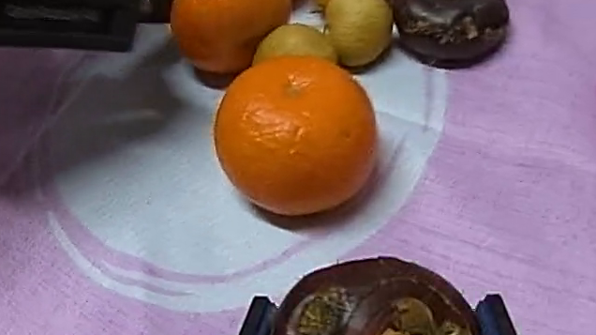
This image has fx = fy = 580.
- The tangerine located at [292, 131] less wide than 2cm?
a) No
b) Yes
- a) No
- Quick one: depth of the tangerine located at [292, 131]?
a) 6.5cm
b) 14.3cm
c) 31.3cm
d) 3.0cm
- b) 14.3cm
